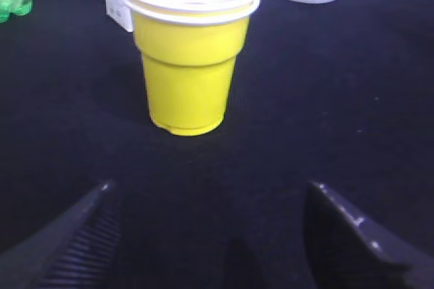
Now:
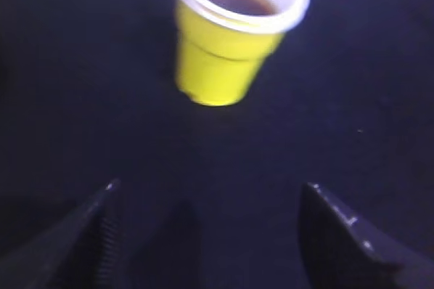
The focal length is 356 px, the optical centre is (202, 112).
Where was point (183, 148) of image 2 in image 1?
[167, 186]
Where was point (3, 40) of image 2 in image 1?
out of view
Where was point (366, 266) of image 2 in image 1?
on the gripper
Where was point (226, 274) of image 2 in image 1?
out of view
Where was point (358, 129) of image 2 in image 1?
[365, 130]
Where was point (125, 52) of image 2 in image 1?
[86, 101]
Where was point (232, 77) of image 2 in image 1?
[207, 91]
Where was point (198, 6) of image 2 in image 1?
[147, 8]
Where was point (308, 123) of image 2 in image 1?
[307, 133]
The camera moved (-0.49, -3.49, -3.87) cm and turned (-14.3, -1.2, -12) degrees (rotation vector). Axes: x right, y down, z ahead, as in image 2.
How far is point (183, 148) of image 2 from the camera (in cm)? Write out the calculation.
In image 1: (167, 186)
Lens distortion: small
Corrected for the turn = (167, 186) rotated by (14.3, 1.2, 12) degrees = (170, 89)
Parallax in y = 89 - 148 = -59 px
Pixels from centre = 89 - 112 = -23 px
Depth = (focal length * move down - pixels from centre * move ahead) / parallax = (356 * (-3.49) - (-23) * (-3.87)) / (-59) = (-1242.44 - 89.01) / (-59) = -1331.45 / (-59) = 22.6 cm
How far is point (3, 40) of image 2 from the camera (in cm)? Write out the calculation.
In image 1: out of view, so can't triangulate
Depth by eye ≈ 24.7 cm
